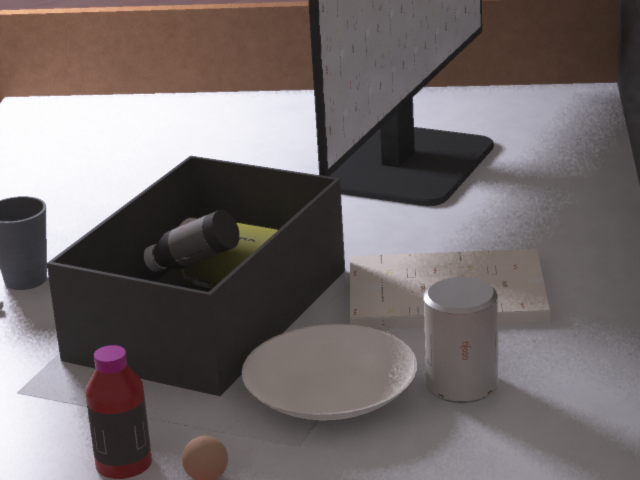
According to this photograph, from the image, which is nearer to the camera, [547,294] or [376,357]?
[376,357]

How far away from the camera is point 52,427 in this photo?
5.607ft

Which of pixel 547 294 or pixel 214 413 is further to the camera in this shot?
pixel 547 294

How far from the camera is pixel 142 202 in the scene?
192.2 centimetres

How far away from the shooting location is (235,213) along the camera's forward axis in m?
2.013

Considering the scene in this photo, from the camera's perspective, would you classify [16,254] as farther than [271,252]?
Yes

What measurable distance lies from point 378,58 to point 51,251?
46.9 centimetres

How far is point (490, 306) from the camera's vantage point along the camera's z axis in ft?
5.471

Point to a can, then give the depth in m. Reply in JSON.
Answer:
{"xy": [461, 339], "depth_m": 1.670}

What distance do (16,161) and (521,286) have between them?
800mm

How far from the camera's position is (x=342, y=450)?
164.2 centimetres

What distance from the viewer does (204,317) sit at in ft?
5.601

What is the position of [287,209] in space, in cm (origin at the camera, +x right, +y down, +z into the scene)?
(-3.8, -3.6, 197.6)

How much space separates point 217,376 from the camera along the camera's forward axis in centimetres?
173.4

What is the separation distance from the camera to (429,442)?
164.6cm

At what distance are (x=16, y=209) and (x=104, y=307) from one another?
292 millimetres

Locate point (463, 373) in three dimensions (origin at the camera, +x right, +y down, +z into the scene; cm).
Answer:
(14.4, 13.4, 168.7)

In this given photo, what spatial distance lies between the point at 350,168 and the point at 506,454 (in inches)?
27.11

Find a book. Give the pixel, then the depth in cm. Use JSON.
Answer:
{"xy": [407, 277], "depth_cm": 192.7}
